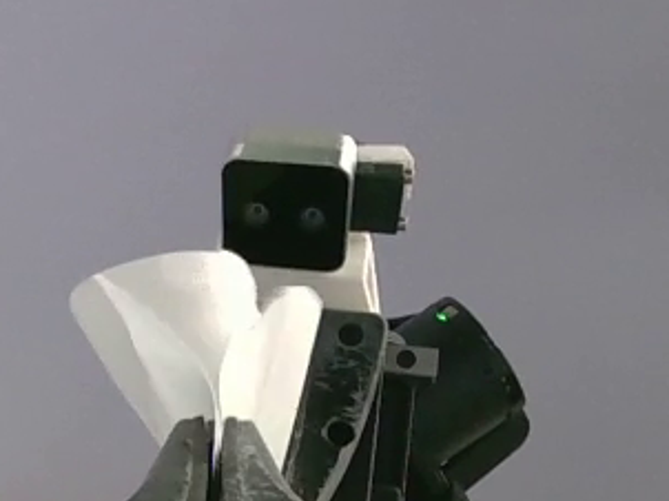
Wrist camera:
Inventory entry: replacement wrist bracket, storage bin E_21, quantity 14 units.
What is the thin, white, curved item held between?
The dark gripper fingers
which is nearer, the surface at (x=340, y=229) or the surface at (x=659, y=318)
Closer: the surface at (x=340, y=229)
Distance of the coffee filter at (x=176, y=320) from the lens? Give it in m.
The depth is 0.165 meters.
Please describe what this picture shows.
The picture shows dark gripper fingers holding a thin, white, curved sheet-like item resembling a paper filter, with a robotic device bearing a boxy head behind it against a plain grey background.
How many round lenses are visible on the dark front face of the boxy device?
There are two round lenses visible.
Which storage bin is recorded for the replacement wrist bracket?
The recorded storage bin is E_21.
